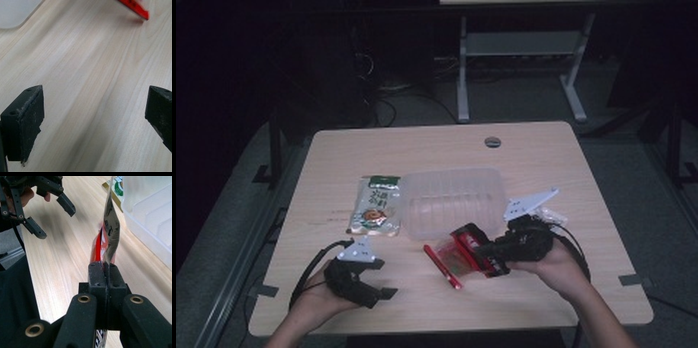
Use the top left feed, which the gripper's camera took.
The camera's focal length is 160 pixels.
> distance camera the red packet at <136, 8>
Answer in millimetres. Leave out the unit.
173
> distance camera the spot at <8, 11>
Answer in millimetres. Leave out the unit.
171
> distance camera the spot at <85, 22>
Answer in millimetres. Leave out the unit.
183
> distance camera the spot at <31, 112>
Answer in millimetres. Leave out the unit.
77
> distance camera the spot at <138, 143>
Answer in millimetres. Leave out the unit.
137
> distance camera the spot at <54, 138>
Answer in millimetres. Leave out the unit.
129
